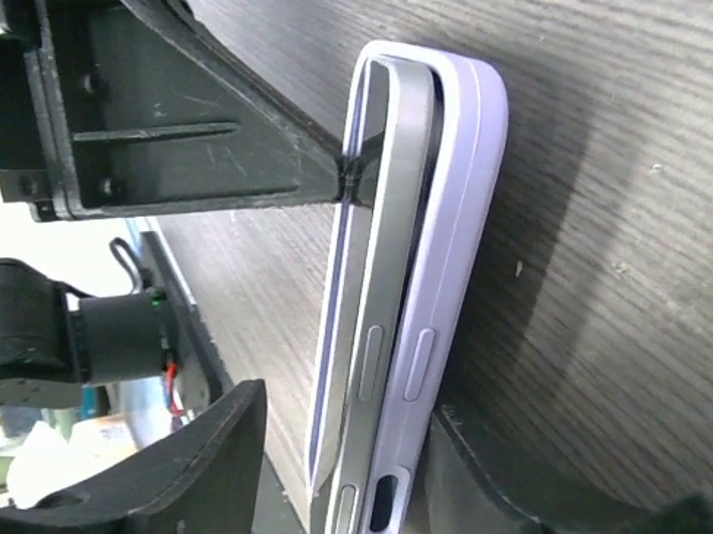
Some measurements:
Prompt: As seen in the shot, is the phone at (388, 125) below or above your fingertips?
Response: above

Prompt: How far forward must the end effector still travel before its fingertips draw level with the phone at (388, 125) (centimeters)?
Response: 1.7 centimeters

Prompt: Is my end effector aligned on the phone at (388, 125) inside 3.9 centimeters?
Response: no

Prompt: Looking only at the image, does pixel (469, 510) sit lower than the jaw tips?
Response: yes

